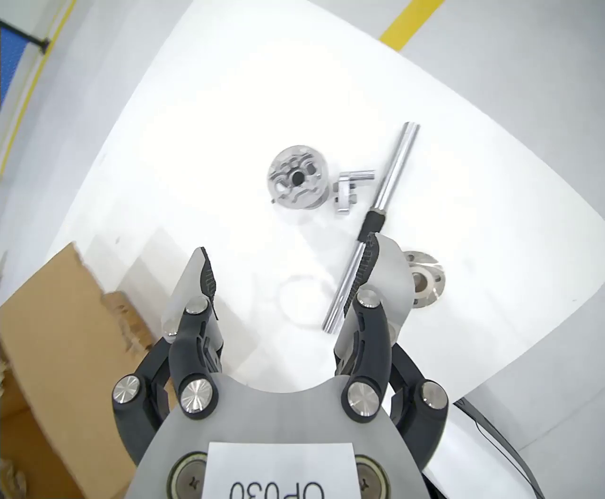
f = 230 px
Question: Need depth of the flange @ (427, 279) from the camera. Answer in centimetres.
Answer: 21.1 cm

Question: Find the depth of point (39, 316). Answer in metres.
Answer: 0.209 m

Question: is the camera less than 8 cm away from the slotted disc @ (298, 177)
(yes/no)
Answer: no

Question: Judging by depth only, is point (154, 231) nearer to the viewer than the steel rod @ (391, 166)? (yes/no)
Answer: no

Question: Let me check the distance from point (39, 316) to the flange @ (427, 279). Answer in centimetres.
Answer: 38.2 cm

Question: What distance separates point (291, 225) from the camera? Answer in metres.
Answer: 0.264 m

